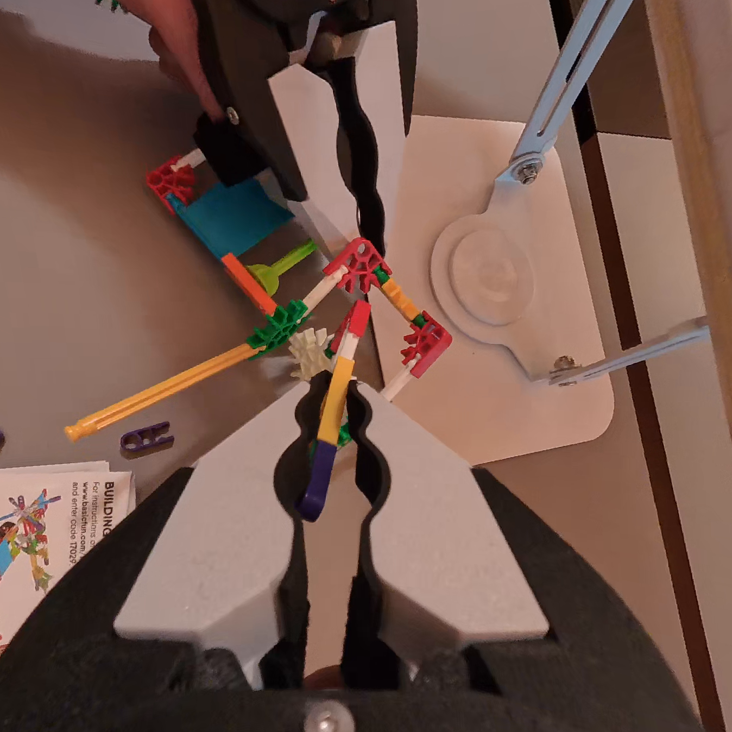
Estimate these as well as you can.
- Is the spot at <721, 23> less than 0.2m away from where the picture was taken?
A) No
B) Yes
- B
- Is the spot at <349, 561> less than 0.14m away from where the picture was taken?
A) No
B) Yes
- A
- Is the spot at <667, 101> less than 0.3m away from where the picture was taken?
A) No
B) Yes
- B
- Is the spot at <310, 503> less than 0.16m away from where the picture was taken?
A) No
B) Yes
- B
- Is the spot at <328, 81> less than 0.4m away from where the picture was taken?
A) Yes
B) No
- A
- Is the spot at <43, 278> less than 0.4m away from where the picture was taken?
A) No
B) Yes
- B
